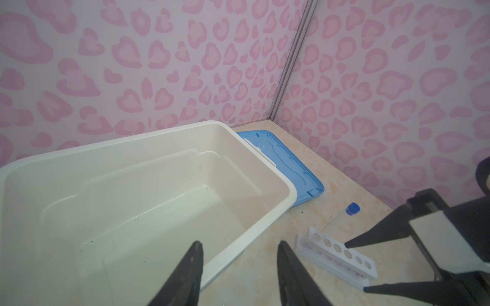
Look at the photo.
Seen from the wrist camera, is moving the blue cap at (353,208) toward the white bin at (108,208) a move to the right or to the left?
left

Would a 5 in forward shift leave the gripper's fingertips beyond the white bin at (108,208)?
no

